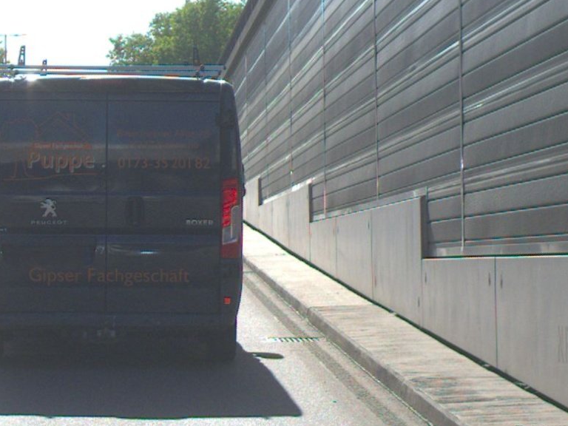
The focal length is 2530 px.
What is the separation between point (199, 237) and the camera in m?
18.2

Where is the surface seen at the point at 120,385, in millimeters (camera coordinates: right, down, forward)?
(-1132, 1190, 17569)

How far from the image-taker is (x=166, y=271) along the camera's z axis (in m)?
18.1

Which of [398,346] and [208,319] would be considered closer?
[208,319]

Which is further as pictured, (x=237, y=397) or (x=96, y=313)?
(x=96, y=313)

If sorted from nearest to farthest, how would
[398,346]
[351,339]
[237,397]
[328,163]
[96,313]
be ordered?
[237,397] < [96,313] < [398,346] < [351,339] < [328,163]

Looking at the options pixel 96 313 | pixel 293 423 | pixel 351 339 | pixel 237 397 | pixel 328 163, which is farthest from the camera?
pixel 328 163

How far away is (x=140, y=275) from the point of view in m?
18.2

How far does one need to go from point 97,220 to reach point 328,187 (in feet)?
49.1

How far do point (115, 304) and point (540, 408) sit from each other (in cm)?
431

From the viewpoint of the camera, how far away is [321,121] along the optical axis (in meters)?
34.9

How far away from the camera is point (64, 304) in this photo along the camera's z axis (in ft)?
59.4

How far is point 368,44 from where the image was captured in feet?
90.1

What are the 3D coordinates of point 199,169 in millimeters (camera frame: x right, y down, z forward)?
(-605, -307, 18144)

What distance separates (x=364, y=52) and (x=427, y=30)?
237 inches

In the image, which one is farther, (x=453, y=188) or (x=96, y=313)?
(x=453, y=188)

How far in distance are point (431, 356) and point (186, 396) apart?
269 centimetres

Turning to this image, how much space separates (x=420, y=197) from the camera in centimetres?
2287

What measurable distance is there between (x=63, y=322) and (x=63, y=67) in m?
1.86

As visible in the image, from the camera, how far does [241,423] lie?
15.1m

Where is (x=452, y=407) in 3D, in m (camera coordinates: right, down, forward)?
(0.99, 1.14, 15.03)

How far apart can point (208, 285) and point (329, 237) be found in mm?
14884

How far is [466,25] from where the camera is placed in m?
19.3
